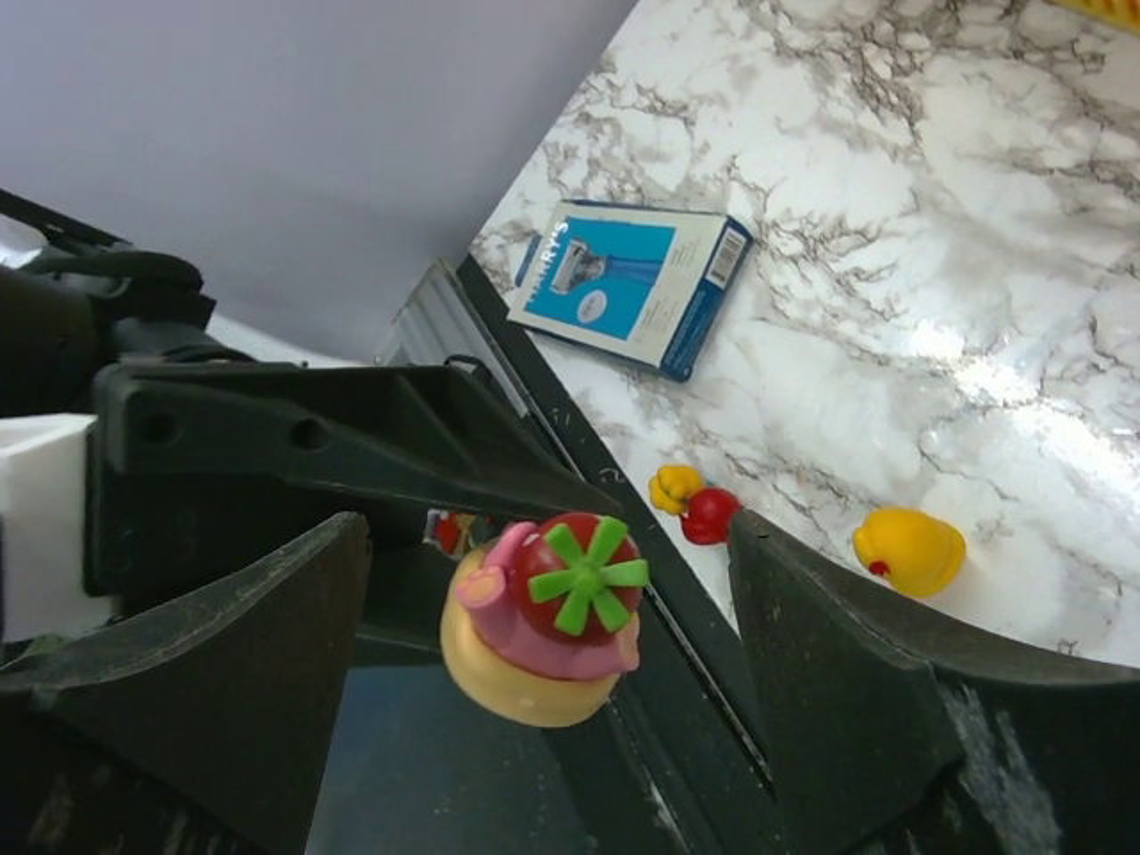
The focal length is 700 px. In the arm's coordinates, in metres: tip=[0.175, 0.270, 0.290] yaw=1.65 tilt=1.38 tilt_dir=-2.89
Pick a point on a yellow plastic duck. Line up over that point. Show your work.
Yellow plastic duck: pixel (909, 547)
Going straight down, the gripper lands at: (577, 533)
Error right in the image: about 0.007 m
Error up in the image: about 0.039 m
Image right, in the arm's axes = (cos(yaw), sin(yaw)) = (cos(1.65), sin(1.65)) = (-0.079, 0.997)
Image up, in the arm's axes = (-sin(yaw), cos(yaw)) = (-0.997, -0.079)
Move = error right * image right + error up * image up = 0.007 * (-0.079, 0.997) + 0.039 * (-0.997, -0.079) = (-0.039, 0.004) m
New position = tip + move = (0.175, 0.270) + (-0.039, 0.004) = (0.136, 0.274) m
Length of the move = sqrt((-0.039)^2 + 0.004^2) = 0.039 m
Lined up before moving (within 0.02 m)? 0.039 >= 0.02, so no
